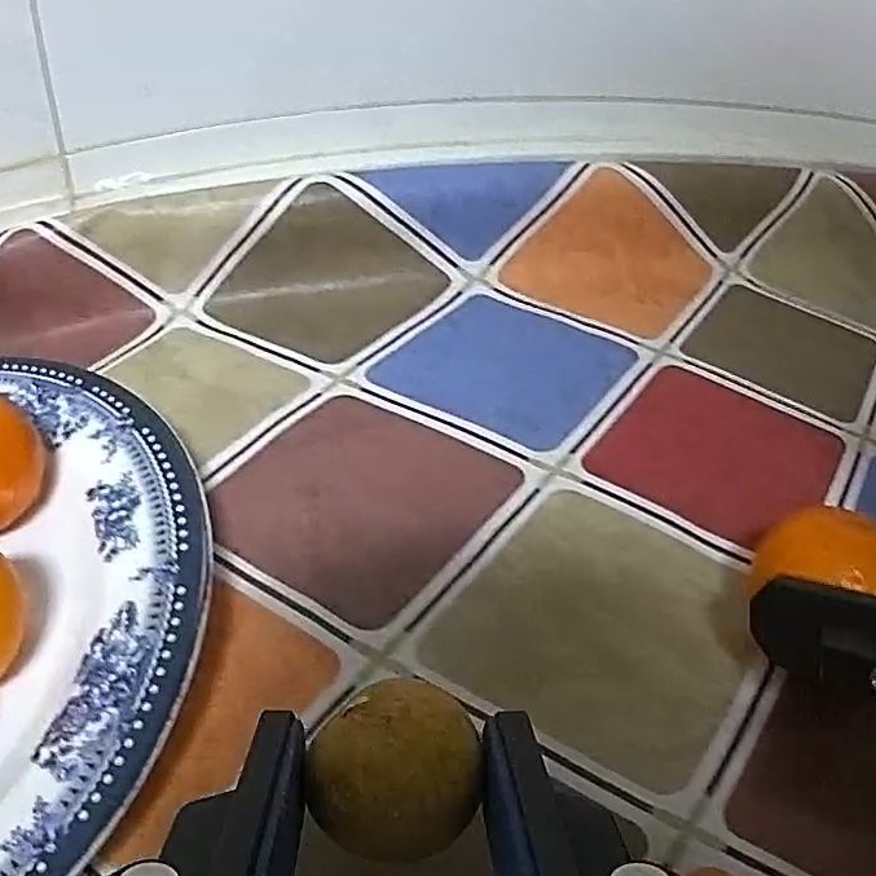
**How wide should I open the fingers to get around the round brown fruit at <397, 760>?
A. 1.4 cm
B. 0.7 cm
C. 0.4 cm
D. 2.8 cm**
D

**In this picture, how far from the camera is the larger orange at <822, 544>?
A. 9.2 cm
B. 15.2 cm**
B

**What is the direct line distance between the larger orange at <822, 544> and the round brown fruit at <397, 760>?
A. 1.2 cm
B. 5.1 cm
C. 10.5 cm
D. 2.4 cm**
C

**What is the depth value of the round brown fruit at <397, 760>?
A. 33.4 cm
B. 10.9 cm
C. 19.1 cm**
B

